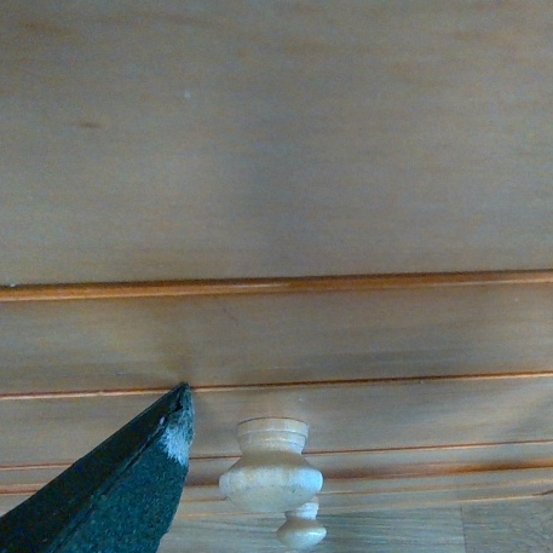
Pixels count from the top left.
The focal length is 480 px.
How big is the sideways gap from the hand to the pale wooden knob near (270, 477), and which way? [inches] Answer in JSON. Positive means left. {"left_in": 0.9}
